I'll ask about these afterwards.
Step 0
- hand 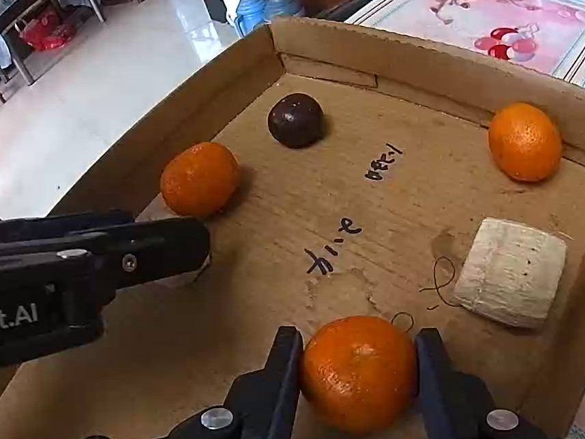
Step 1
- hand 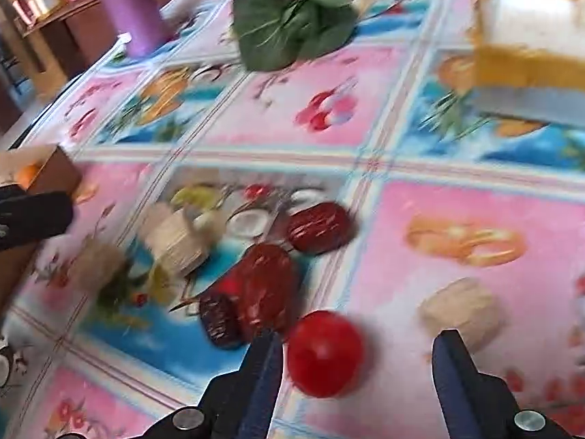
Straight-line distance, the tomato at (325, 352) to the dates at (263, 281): 4.3 cm.
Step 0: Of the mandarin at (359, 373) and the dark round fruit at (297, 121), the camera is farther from the dark round fruit.
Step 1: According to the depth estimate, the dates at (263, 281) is 16.5 cm from the camera.
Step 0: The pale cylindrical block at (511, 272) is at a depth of 11.5 cm.
